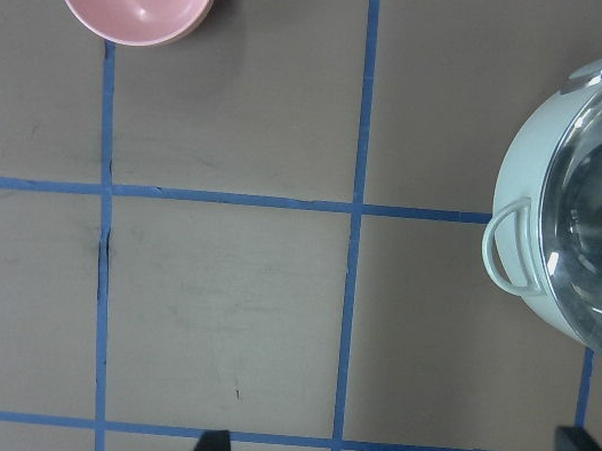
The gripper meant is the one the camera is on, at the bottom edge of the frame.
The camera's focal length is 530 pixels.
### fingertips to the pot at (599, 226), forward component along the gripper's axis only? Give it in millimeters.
304 millimetres in the pointing direction.

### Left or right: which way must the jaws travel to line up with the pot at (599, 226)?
The answer is right.

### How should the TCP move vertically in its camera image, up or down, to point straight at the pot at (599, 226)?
Should be up.

